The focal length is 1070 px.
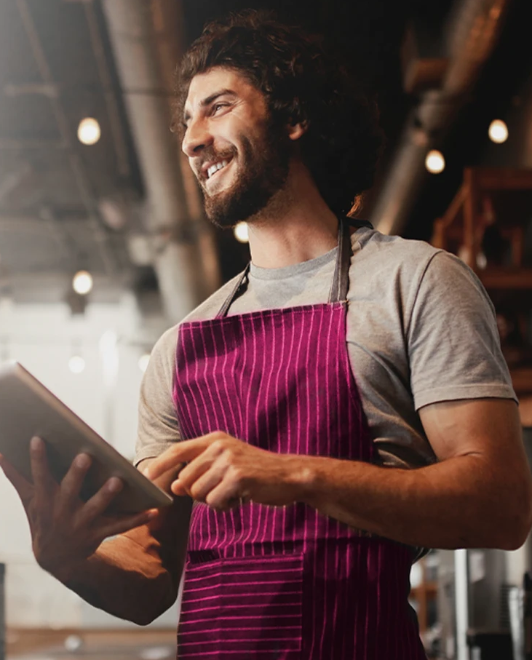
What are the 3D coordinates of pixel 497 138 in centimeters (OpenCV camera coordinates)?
(108, -89, 506)

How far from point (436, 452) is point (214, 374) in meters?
0.33

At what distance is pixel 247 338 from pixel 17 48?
499cm

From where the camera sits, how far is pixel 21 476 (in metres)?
1.29

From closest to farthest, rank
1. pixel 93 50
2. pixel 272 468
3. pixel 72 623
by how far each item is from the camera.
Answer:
pixel 272 468, pixel 93 50, pixel 72 623

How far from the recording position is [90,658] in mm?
5264

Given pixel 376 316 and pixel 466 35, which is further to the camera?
pixel 466 35

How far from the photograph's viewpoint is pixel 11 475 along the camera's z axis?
4.25ft

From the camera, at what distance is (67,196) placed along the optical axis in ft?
27.0

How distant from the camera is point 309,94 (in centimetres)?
169

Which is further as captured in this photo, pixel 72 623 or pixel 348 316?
pixel 72 623

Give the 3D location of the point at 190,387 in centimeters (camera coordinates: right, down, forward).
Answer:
(-10, 8, 146)

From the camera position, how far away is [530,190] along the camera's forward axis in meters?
4.58

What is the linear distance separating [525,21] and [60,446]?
13.8 feet

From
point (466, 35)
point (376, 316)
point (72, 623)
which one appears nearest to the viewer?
point (376, 316)

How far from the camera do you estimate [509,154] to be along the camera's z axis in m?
5.55

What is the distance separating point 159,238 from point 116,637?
3.18 metres

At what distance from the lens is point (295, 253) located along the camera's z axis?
1532mm

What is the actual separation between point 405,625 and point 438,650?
2686 mm

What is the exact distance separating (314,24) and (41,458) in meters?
4.55

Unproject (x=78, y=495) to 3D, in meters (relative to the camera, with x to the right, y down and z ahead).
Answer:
(-0.22, 0.20, 1.27)

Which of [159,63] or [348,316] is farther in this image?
[159,63]

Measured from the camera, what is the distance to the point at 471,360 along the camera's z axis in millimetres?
1233
